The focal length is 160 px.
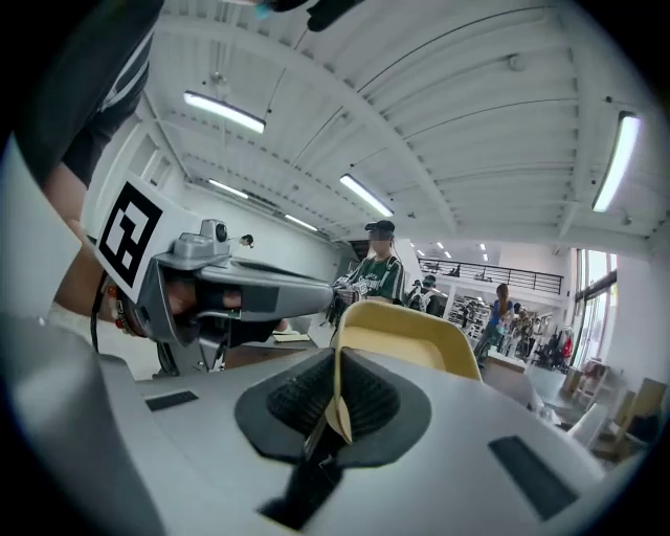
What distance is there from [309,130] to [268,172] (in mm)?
2065

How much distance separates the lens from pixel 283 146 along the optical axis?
7.963ft

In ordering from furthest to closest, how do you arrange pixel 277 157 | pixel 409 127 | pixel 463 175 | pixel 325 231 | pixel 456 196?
pixel 325 231
pixel 277 157
pixel 456 196
pixel 463 175
pixel 409 127

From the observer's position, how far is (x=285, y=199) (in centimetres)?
483.9

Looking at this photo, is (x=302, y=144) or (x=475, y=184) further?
(x=302, y=144)

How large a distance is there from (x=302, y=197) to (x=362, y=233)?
237.2cm

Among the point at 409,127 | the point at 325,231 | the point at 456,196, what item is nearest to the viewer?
the point at 409,127

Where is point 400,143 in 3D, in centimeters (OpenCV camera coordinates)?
(80.1, -160.3, 165.2)

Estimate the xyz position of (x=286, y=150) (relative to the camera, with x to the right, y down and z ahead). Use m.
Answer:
(-0.983, -2.258, 2.535)

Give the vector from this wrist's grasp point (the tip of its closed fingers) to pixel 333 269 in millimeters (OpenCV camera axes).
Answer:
(-188, -15, 6714)

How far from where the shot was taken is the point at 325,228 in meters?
5.983

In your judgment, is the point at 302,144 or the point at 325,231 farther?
the point at 325,231

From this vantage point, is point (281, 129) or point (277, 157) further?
point (277, 157)

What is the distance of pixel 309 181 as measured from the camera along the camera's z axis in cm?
335.1

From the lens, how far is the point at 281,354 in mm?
783

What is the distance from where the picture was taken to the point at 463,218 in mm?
2741

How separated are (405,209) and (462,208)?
1.234 meters

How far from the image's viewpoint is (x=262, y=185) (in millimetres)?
4351

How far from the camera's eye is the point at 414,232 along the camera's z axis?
4.008 m

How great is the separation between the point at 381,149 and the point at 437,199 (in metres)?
1.251

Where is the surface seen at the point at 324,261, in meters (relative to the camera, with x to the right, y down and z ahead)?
(-0.585, -0.315, 6.619)

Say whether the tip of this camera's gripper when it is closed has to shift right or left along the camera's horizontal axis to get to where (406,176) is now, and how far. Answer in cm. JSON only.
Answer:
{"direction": "right", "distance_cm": 118.2}

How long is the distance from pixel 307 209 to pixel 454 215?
14.065 ft

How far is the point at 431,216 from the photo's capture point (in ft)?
10.571

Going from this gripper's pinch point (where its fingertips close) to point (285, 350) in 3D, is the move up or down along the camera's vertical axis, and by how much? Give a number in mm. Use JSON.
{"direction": "down", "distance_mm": 396}

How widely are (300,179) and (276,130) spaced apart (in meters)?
1.262

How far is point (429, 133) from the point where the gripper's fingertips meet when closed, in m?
2.430
